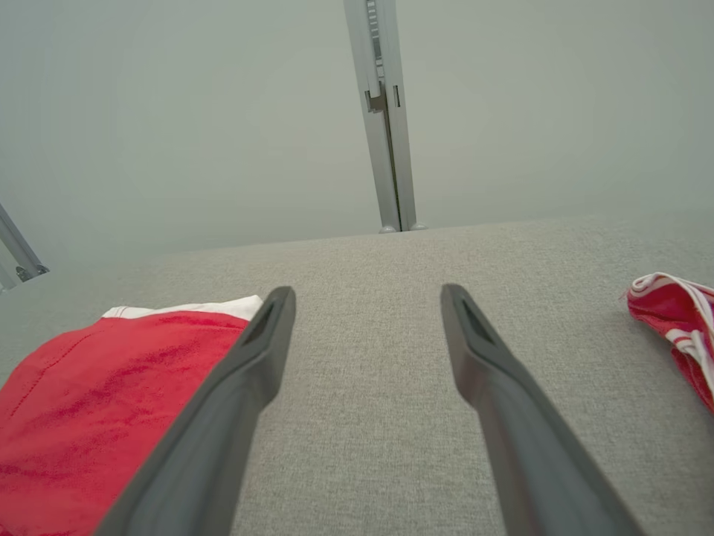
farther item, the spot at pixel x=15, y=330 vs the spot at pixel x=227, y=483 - the spot at pixel x=15, y=330
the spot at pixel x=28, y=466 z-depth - 187 mm
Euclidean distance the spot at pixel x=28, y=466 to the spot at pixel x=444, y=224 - 681 mm
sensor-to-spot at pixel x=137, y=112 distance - 716 mm
